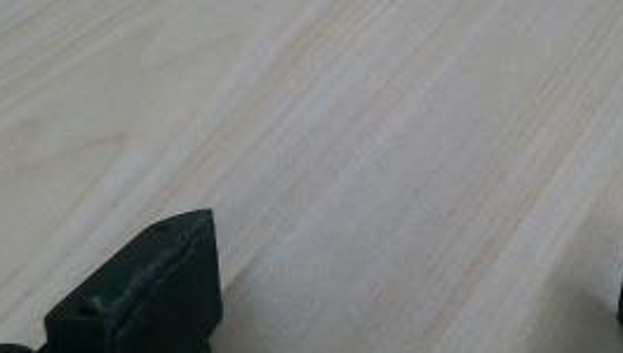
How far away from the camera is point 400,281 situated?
0.340 feet

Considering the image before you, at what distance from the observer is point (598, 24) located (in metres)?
0.14

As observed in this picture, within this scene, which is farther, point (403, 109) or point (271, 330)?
point (403, 109)

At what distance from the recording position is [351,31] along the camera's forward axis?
14.2cm

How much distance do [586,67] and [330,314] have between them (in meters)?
0.09

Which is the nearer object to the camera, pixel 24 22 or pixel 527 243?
pixel 527 243

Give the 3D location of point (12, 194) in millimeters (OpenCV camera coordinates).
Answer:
(-67, 4, 125)

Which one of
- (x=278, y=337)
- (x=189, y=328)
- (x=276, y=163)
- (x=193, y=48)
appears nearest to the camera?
(x=189, y=328)

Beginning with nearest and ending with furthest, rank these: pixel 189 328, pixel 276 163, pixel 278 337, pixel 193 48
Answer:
pixel 189 328
pixel 278 337
pixel 276 163
pixel 193 48

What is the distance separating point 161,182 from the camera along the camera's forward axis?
4.83 inches

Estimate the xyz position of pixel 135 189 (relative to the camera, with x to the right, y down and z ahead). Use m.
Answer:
(-0.040, 0.003, 0.123)

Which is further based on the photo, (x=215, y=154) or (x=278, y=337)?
(x=215, y=154)

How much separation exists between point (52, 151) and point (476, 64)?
107mm

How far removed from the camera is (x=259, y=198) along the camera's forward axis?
0.12m

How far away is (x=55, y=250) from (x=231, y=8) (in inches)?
3.13

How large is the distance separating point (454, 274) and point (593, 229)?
0.03m

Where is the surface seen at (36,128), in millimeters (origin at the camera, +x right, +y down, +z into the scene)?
(-67, -11, 135)

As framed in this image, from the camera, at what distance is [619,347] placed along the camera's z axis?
0.09 metres

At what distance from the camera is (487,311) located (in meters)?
0.10

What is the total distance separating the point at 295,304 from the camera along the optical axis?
4.09 inches

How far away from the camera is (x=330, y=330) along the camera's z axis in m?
0.10

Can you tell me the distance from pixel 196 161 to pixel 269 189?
1.9 cm

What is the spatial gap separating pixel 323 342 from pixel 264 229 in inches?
1.11
